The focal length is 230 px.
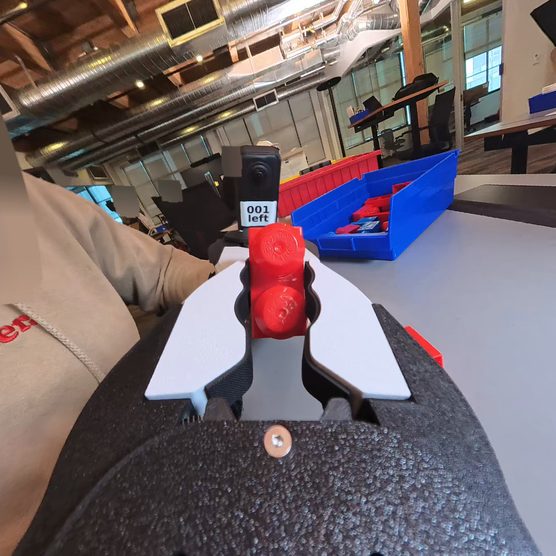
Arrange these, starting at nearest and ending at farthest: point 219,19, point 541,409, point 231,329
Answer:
point 231,329 < point 541,409 < point 219,19

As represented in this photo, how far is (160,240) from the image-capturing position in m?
4.504

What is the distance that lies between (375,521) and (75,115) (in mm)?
6064

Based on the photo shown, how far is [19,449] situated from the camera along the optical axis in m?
0.161

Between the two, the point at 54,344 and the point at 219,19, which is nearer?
the point at 54,344

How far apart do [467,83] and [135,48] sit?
18.875ft

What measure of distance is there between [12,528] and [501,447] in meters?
0.295

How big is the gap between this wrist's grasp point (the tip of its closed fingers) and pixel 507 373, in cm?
18.9

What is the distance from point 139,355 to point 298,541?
6.1cm

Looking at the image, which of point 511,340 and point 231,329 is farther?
point 511,340

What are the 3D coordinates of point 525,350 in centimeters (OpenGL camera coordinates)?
(19.2, -5.7, -18.1)

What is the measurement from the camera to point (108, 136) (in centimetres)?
448.9

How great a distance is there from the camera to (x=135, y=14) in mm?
2990

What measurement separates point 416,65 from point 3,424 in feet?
16.614

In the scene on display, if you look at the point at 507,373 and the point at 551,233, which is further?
the point at 551,233

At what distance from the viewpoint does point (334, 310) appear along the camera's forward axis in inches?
3.57

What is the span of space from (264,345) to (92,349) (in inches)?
7.15

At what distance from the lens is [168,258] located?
421mm

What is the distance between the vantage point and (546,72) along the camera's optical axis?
3432 millimetres

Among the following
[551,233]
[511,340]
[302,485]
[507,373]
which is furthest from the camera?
[551,233]

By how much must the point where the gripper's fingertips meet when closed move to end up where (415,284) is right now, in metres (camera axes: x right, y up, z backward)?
(0.177, -0.016, -0.155)

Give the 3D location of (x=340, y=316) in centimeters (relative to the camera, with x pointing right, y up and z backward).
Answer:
(2.4, -1.4, -8.8)

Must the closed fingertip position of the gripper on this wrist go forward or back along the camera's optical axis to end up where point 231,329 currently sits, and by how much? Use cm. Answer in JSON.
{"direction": "back", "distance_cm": 6.2}

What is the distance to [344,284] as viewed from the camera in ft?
0.346

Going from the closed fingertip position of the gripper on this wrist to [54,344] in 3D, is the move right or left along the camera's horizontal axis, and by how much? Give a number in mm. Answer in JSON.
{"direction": "left", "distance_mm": 202}

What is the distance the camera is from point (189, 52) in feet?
9.658

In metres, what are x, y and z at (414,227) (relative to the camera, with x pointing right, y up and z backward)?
(0.229, 0.085, -0.390)
